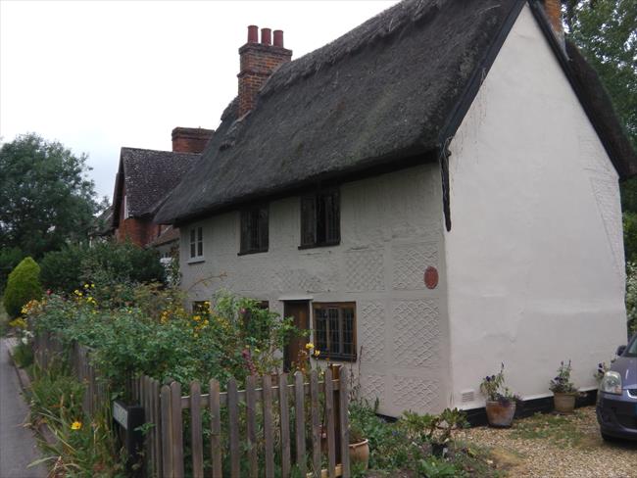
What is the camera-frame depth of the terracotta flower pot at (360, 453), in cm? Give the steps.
Opposite edges: (364, 439), (364, 468)
Physical size across the view ≈ 29.7 cm
Size in pixels = 468 - 439 = 29 px
Focal length ≈ 620 px
Depth = focal length · physical size / size in pixels = 620 · 29.7 / 29 = 635.0 cm
